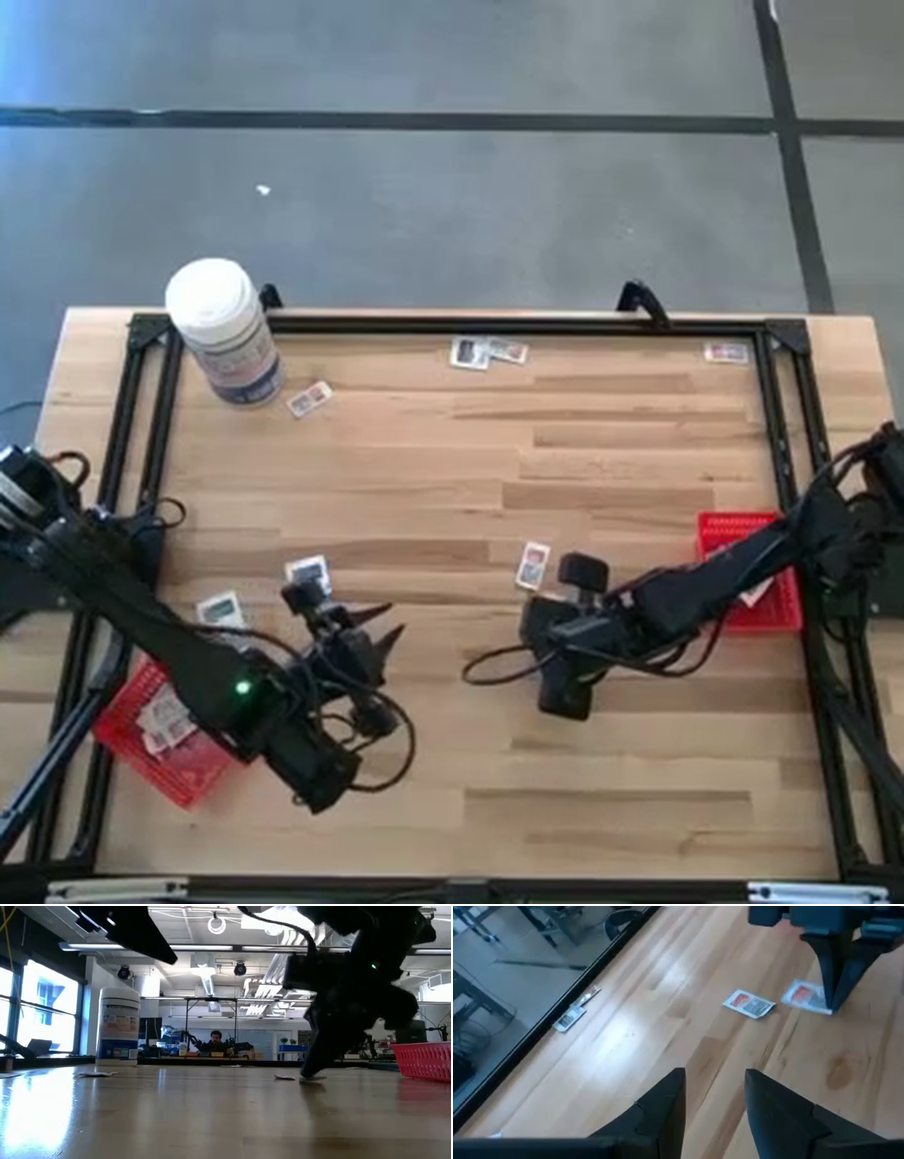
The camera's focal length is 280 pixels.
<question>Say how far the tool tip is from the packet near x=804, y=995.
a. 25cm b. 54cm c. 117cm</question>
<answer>a</answer>
